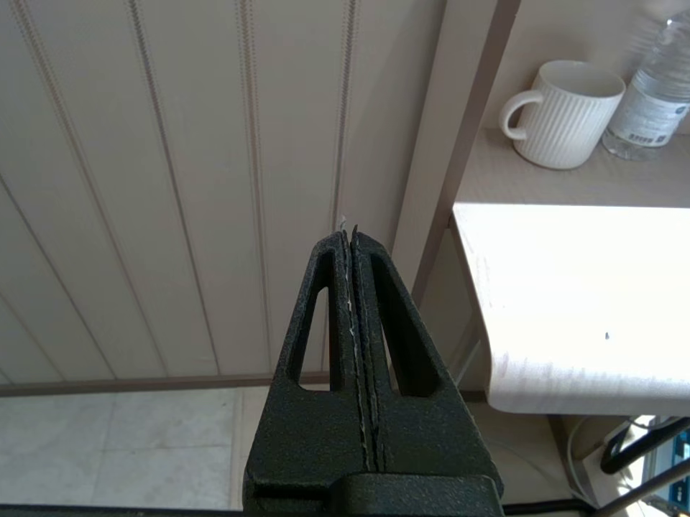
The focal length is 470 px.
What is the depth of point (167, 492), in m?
1.044
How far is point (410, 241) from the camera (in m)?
0.669
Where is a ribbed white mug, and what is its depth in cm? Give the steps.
Location: (569, 103)
Edges: (530, 161), (584, 62)
Apparent span = √((584 - 530)² + (161 - 62)²) = 113 px
True span ≈ 13.0 cm
Depth = focal length × true span / apparent span = 470 × 13.0 / 113 = 54.1 cm
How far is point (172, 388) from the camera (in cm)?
119.7
